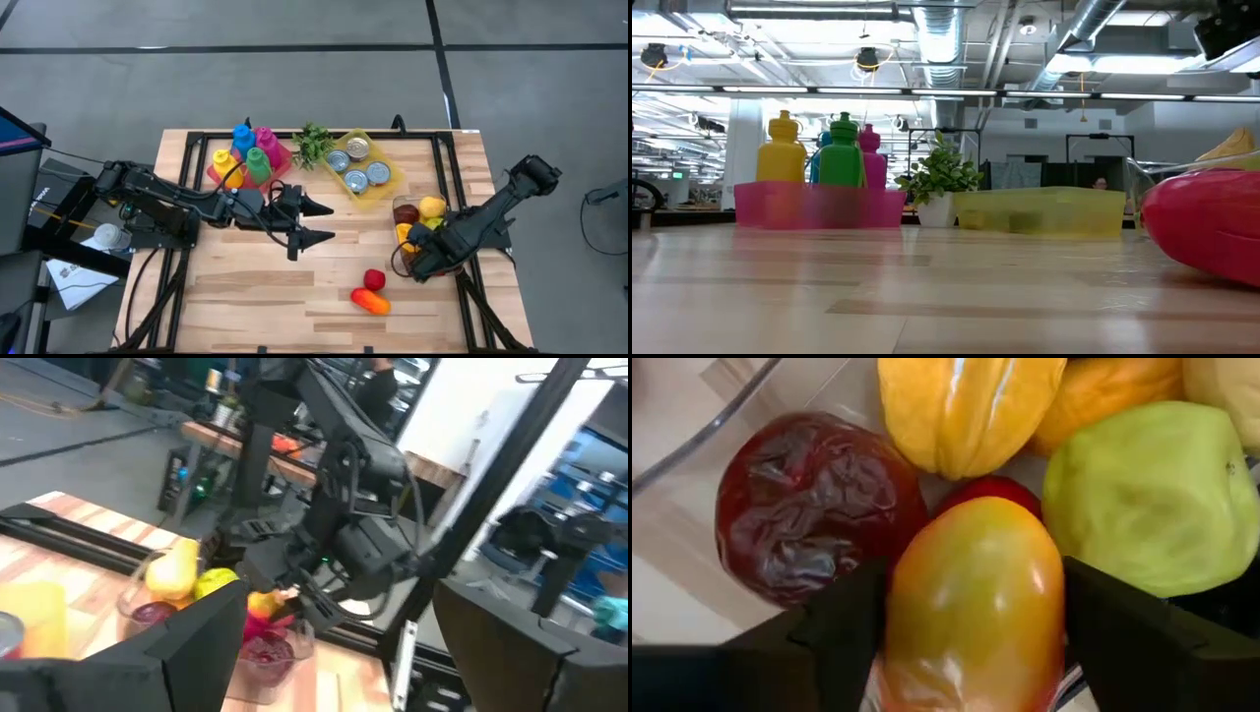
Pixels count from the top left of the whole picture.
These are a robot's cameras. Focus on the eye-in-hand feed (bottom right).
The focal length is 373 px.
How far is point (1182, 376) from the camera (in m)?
0.145
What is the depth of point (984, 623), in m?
0.082
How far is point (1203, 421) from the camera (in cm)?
11.4
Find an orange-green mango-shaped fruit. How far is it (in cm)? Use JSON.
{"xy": [973, 608], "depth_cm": 8.3}
